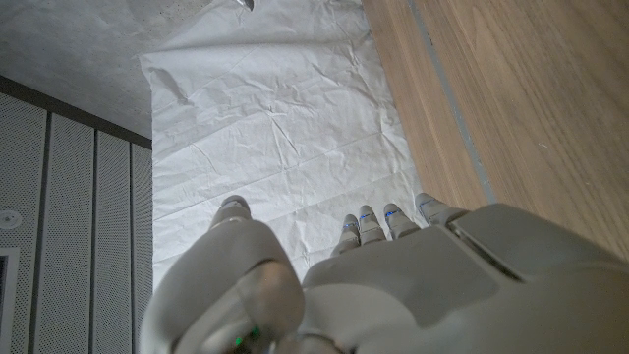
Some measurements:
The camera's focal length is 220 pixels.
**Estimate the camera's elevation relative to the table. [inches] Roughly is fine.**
around 6 inches

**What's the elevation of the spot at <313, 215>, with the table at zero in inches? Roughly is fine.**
around 11 inches

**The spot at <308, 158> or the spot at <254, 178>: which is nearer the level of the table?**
the spot at <308, 158>

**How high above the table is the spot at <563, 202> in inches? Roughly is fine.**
around 0 inches

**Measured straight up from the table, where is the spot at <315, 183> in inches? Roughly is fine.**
around 10 inches

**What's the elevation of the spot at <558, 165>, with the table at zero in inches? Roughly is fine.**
around 0 inches

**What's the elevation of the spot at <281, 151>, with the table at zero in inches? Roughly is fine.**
around 13 inches

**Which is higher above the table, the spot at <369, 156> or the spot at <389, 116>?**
the spot at <369, 156>

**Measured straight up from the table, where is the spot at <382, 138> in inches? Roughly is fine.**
around 2 inches

